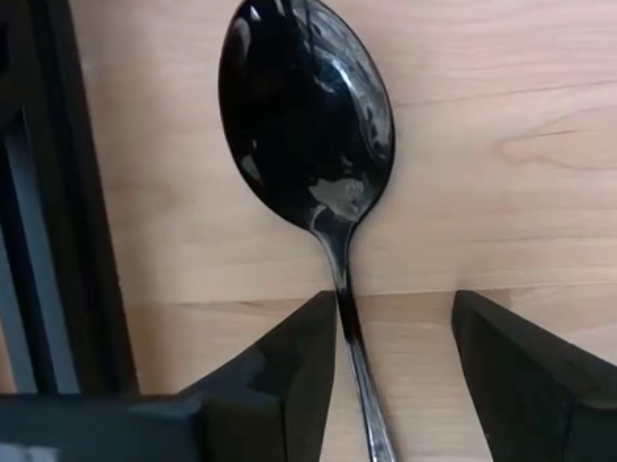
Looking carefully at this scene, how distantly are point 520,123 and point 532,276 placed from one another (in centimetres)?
3.8

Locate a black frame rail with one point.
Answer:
(46, 191)

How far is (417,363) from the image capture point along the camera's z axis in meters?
0.115

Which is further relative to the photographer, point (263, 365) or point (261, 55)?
point (261, 55)

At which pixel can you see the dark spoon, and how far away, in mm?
(308,113), 99 mm

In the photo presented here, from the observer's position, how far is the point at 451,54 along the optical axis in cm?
9.8

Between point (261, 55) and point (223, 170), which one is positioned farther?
point (223, 170)

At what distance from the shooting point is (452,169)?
102mm

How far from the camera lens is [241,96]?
0.101 metres

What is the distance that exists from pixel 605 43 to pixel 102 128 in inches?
5.32

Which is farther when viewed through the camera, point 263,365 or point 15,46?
point 15,46

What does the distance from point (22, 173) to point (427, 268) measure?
0.329 feet

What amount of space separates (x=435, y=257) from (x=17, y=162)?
0.103m

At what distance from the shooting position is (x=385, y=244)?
0.110m

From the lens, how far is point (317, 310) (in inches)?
3.59

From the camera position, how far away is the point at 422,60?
0.328 ft

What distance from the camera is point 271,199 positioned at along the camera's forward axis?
0.107 meters

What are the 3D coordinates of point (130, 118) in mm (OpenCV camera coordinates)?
(-51, -33, 129)

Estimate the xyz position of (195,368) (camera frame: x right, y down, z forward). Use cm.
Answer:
(-3.5, 4.3, 13.7)
